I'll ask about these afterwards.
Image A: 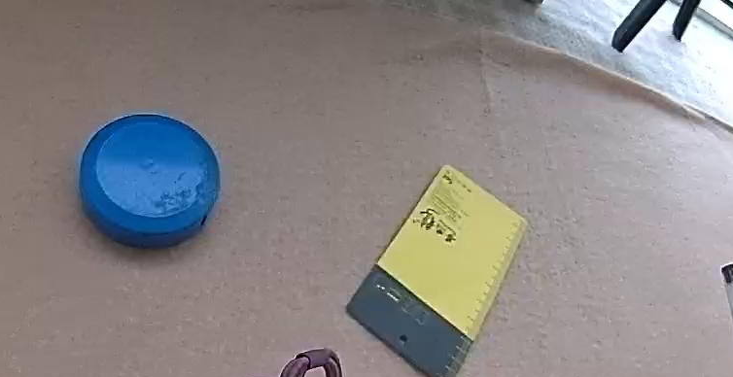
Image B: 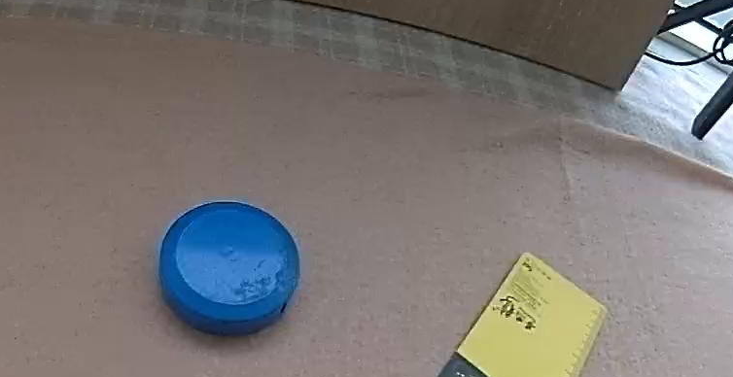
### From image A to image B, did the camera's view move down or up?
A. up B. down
A

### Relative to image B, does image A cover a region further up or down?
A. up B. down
B

